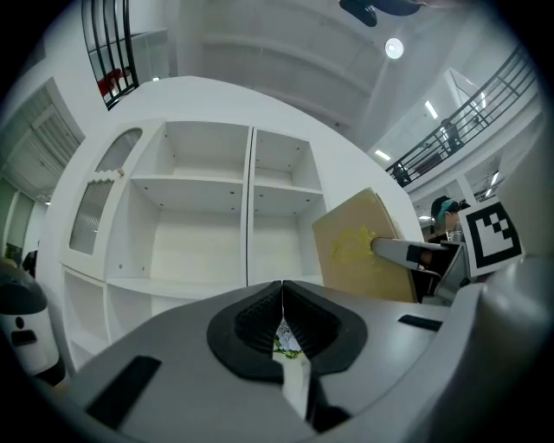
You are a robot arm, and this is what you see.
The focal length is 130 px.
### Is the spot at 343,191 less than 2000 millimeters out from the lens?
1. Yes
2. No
1.

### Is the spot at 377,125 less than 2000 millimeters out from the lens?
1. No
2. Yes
1.

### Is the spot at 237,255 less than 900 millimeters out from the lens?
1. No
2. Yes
2.

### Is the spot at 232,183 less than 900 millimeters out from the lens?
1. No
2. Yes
2.

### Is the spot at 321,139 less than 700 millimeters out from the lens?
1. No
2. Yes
1.

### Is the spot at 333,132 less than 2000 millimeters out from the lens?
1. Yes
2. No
1.

